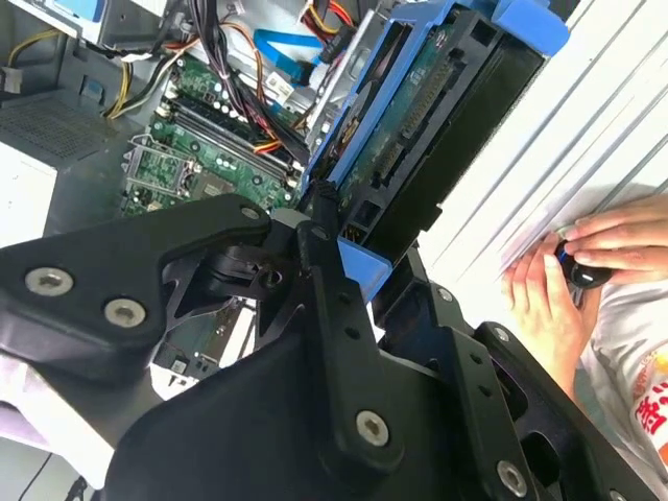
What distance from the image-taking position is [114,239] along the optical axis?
7.8 cm

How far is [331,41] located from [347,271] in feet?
0.58

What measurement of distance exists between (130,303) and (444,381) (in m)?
0.06

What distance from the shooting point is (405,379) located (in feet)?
0.28

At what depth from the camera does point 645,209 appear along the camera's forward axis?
16.56 inches

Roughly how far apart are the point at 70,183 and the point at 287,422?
369mm

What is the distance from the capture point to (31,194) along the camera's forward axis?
0.33 meters

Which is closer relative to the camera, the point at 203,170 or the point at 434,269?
the point at 203,170

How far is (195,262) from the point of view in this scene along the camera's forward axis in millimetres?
96

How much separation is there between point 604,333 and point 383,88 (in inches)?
27.71

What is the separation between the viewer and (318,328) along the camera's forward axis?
0.08m

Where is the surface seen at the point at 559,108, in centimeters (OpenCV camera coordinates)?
(23.5, -14.5, 42.3)

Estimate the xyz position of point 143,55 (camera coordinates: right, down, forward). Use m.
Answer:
(-0.156, -0.160, 0.340)

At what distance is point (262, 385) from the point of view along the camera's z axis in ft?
0.23

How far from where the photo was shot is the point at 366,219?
126mm

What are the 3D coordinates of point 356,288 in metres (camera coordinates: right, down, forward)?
(0.006, 0.009, 0.097)

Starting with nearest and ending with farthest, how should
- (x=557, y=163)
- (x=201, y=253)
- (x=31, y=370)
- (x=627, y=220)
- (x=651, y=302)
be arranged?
(x=31, y=370)
(x=201, y=253)
(x=627, y=220)
(x=557, y=163)
(x=651, y=302)

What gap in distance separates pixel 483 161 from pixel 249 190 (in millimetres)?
262

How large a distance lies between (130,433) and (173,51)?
16.59 inches

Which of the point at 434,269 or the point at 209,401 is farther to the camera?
the point at 434,269

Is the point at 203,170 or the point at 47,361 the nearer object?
the point at 47,361

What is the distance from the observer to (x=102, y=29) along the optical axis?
0.27 m

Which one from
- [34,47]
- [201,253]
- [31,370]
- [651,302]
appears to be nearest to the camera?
[31,370]
